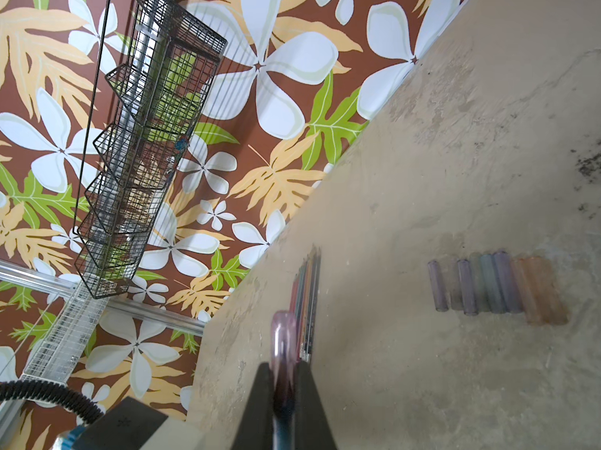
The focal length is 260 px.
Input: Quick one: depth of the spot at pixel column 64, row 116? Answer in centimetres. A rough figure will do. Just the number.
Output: 48
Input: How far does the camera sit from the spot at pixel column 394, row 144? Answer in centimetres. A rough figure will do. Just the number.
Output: 42
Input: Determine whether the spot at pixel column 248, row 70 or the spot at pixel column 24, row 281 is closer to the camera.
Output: spot at pixel column 248, row 70
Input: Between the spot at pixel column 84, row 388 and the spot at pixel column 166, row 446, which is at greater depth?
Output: spot at pixel column 84, row 388
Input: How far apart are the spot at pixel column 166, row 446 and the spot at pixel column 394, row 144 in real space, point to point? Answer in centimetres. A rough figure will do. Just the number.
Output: 42
